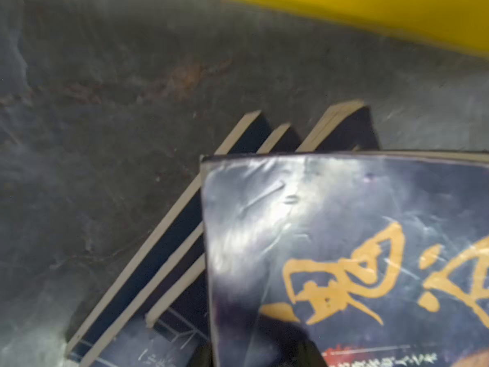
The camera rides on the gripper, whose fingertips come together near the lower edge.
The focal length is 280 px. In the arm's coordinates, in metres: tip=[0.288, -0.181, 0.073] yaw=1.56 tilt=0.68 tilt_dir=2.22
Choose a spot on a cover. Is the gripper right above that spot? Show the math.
Cover: pixel (405, 258)
Going straight down, the gripper lands at: (248, 362)
Offset right in the picture ≈ 0.038 m
Offset up in the picture ≈ 0.035 m
Picture right, in the arm's axes = (cos(yaw), sin(yaw)) = (cos(1.56), sin(1.56)) = (0.011, 1.000)
Picture up, in the arm's axes = (-sin(yaw), cos(yaw)) = (-1.000, 0.011)
Move = offset right × picture right + offset up × picture up = 0.038 × (0.011, 1.000) + 0.035 × (-1.000, 0.011) = (-0.035, 0.038) m
New position = tip + move = (0.288, -0.181) + (-0.035, 0.038) = (0.253, -0.143) m
Distance to move = √((-0.035)² + 0.038²) = 0.052 m
Lined up (within 0.02 m)? 0.052 ≥ 0.02, so no
